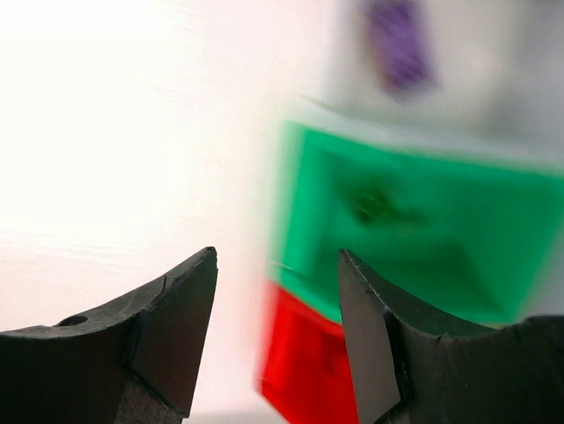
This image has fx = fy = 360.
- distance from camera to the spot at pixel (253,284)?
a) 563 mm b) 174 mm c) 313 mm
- c)
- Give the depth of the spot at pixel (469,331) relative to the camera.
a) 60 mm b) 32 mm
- a)
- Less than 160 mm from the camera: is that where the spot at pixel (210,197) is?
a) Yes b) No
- b)
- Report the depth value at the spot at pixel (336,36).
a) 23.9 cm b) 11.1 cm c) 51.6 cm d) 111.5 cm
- a)
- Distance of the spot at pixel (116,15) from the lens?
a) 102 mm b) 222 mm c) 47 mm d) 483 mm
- b)
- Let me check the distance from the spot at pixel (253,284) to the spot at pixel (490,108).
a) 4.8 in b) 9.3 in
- b)
